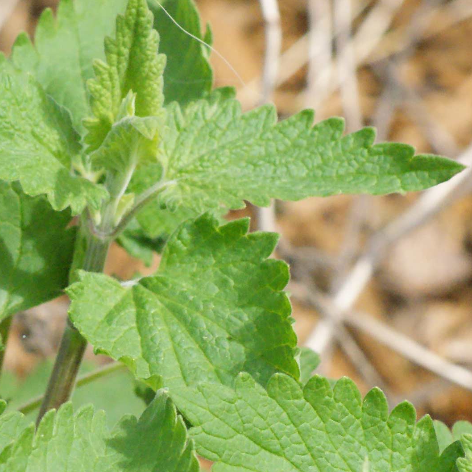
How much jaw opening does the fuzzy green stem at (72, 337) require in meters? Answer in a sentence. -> Edge to edge, the fuzzy green stem at (72, 337) spans 0.004 m.
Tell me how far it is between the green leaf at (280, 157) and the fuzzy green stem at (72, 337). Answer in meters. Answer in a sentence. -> Between the green leaf at (280, 157) and the fuzzy green stem at (72, 337), the distance is 0.043 m.
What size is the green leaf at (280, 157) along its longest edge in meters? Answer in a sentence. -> At its longest, the green leaf at (280, 157) measures roughly 0.044 m.
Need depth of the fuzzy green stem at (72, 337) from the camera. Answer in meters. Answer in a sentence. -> The image puts the fuzzy green stem at (72, 337) at a depth of 0.217 m.
